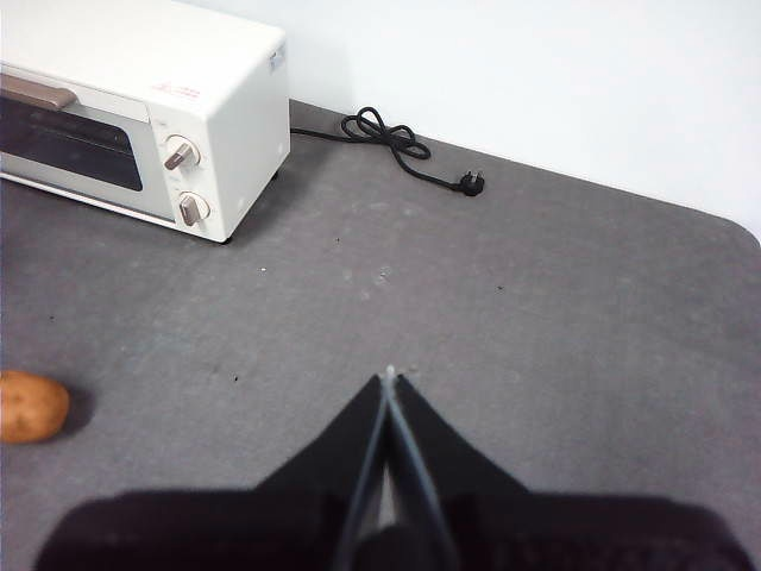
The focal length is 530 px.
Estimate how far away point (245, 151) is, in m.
0.626
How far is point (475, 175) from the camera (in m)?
0.826
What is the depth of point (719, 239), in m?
0.827
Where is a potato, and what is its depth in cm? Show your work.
Location: (36, 401)
Edge pixels: (34, 375), (34, 440)
Apparent size = 440 - 375 = 65 px
True size ≈ 5.7 cm
Distance from the camera = focal length · true size / apparent size = 530 · 5.7 / 65 = 46.5 cm
